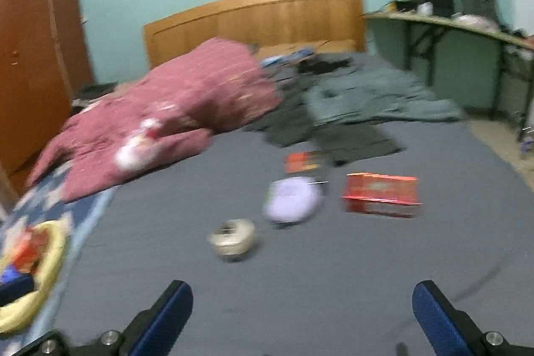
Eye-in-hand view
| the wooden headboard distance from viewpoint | 1.264 meters |
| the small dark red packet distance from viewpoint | 0.378 meters |
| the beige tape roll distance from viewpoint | 0.269 meters |
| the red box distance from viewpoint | 0.296 meters |
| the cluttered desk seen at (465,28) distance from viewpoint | 0.812 meters |
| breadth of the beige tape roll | 0.054 meters |
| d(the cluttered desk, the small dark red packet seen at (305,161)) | 1.174 meters |
